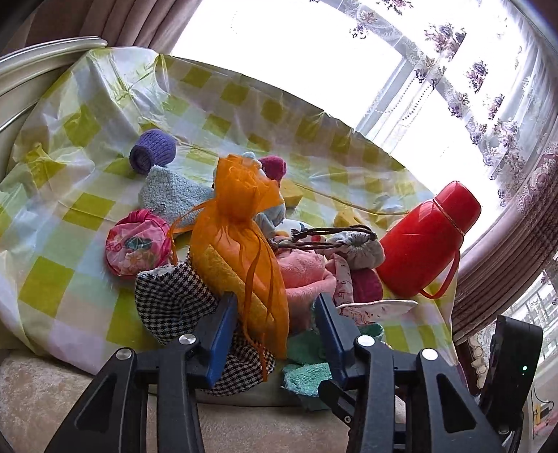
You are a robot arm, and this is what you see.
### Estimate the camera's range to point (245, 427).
about 12.2 centimetres

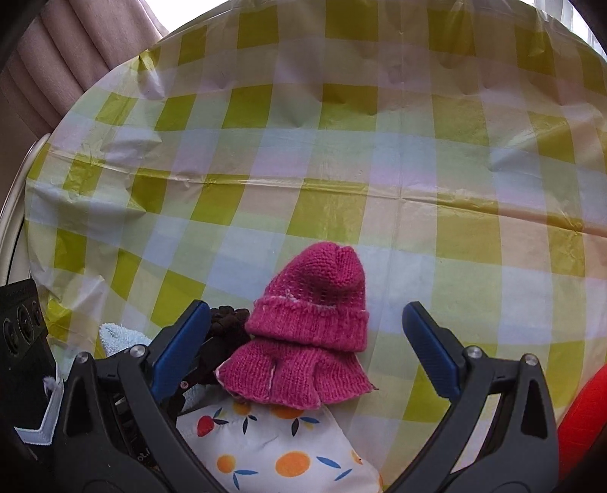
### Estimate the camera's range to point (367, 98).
about 19.8 centimetres

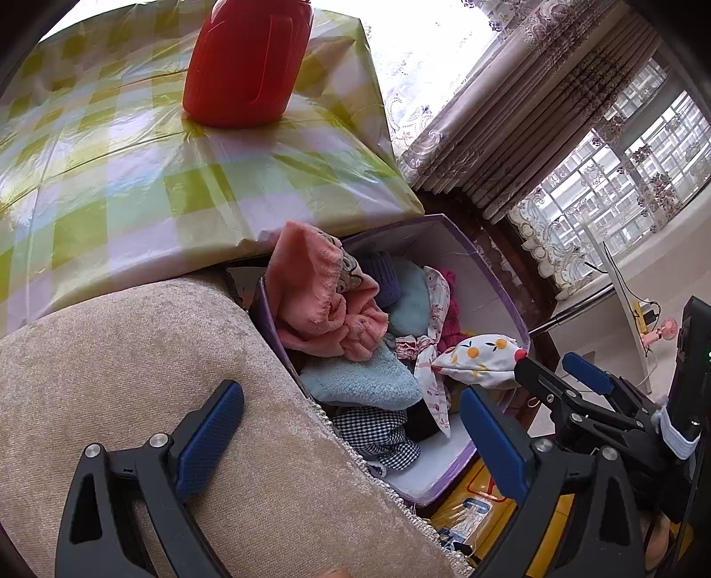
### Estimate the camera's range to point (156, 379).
about 8.6 centimetres

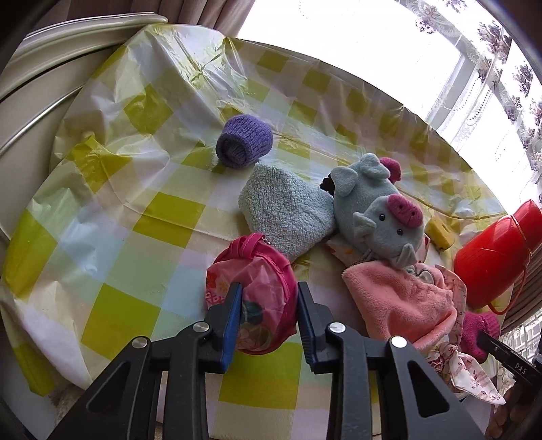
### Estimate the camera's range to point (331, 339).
about 7.3 centimetres

